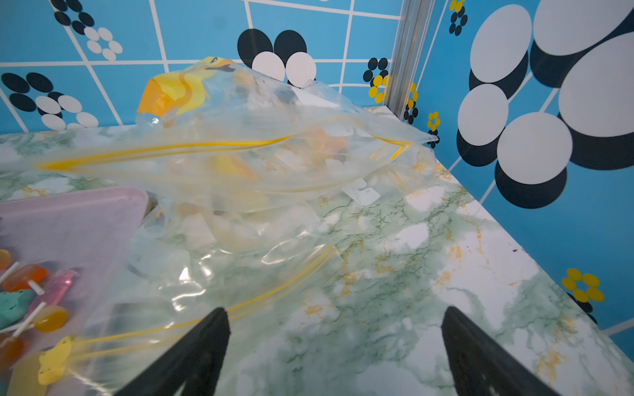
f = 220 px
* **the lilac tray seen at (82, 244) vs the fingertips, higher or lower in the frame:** Higher.
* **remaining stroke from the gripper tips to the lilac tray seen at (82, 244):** 9.1 centimeters.
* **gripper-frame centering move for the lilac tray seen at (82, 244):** 21.9 centimeters to the left, 3.6 centimeters down.
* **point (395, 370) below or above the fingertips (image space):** Below.
